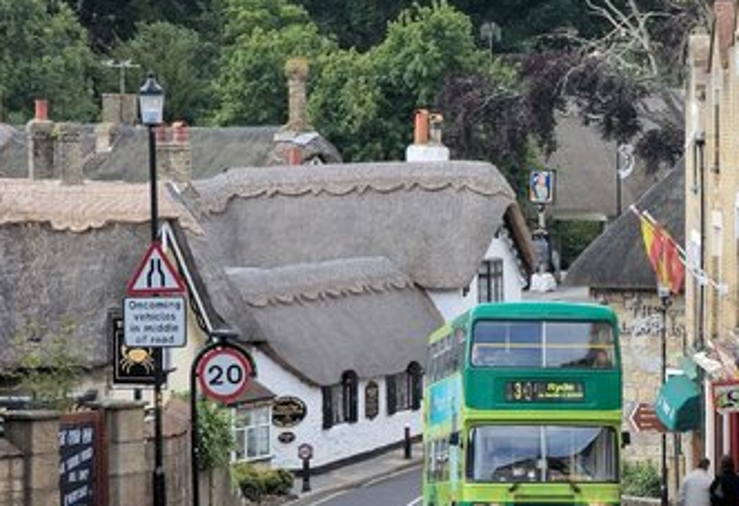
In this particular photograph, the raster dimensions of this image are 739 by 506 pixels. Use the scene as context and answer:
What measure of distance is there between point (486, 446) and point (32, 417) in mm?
8903

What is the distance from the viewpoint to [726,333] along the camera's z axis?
55.2 meters

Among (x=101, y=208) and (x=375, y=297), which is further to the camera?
(x=375, y=297)

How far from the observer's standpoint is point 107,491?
36.0 metres

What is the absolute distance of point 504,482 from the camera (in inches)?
1618

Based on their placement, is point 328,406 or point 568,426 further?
point 328,406

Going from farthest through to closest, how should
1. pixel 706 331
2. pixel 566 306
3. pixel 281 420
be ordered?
pixel 281 420, pixel 706 331, pixel 566 306

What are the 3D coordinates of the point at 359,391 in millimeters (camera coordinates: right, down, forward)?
(-258, 3561, 75114)

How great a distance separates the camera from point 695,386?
5508cm

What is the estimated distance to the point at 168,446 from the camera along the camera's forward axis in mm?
38086

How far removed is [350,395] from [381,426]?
2.71 meters

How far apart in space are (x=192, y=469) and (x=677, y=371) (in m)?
28.7

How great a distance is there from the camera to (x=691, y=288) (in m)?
60.9

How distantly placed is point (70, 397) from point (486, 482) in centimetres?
933

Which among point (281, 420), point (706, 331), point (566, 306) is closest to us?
point (566, 306)

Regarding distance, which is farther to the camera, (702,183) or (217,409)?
(702,183)

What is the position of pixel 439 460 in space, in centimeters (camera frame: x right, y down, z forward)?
(108, 320, 4501)

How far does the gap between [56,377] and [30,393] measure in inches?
128

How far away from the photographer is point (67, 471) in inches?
1385

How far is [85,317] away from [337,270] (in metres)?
17.6

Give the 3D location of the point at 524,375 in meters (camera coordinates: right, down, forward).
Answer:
(2.16, 1.71, 40.54)

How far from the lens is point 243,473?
63884 millimetres

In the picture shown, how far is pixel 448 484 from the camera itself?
42945 mm
